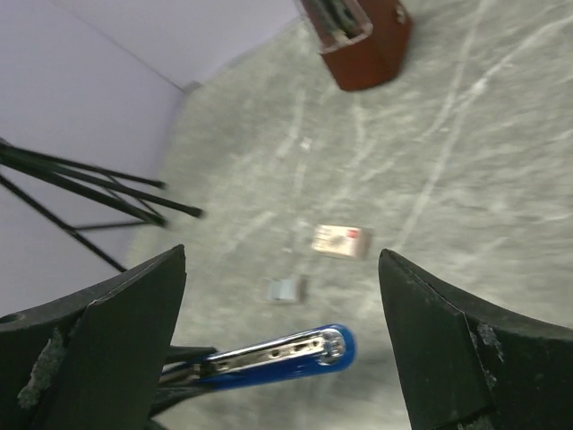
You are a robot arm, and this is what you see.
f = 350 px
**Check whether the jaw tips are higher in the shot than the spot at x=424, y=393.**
Yes.

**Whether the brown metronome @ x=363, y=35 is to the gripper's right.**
Yes.

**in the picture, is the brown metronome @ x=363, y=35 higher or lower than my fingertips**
Higher.

